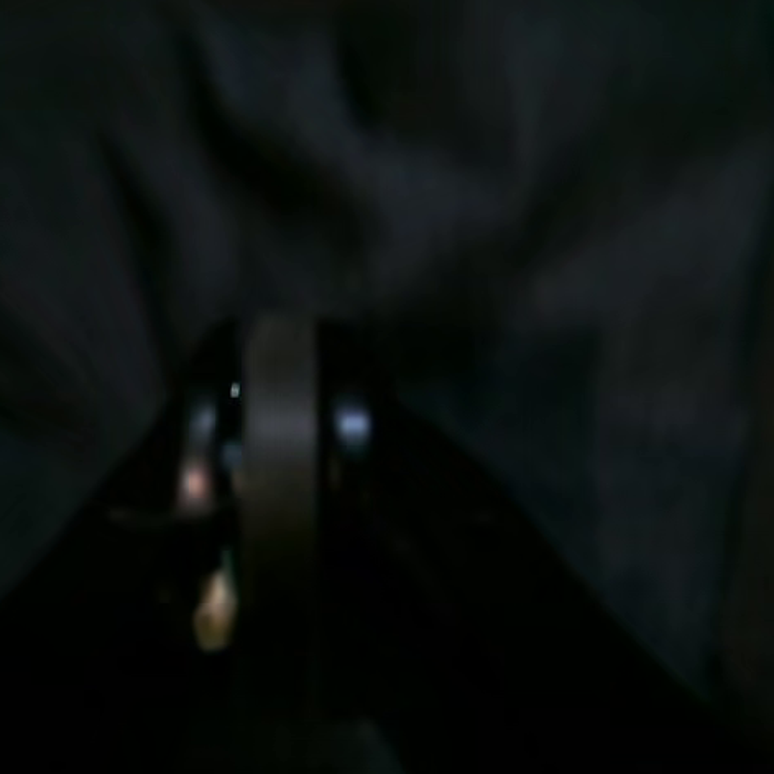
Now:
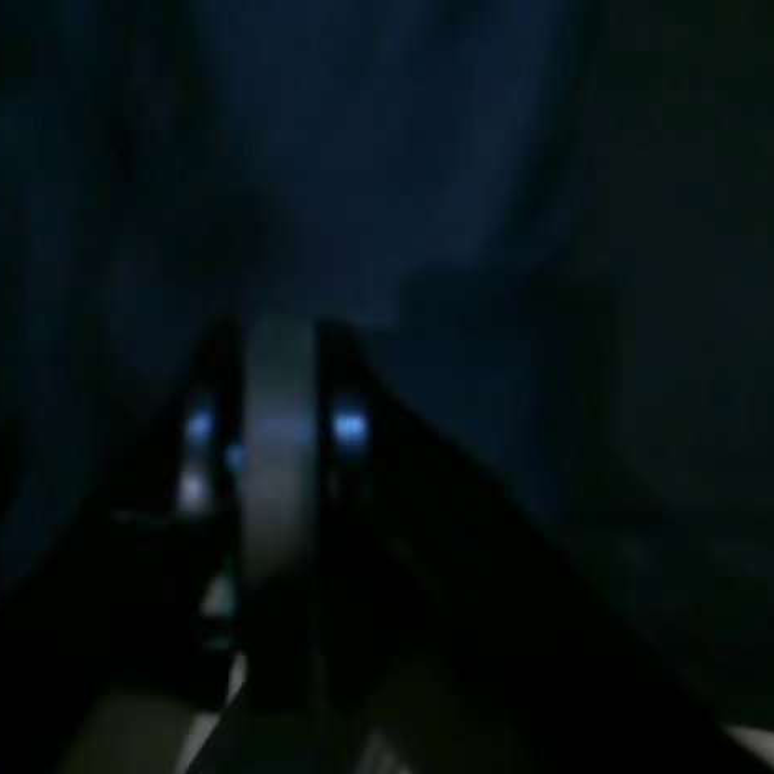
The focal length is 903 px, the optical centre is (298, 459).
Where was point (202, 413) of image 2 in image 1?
on the gripper
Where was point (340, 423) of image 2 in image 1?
on the gripper
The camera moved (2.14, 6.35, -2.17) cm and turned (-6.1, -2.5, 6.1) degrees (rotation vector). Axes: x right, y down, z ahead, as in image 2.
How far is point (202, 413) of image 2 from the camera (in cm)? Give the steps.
In image 1: it moves with the camera, so can't triangulate
Depth ≈ 8.7 cm
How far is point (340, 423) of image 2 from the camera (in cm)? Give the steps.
In image 1: it moves with the camera, so can't triangulate
Depth ≈ 8.6 cm
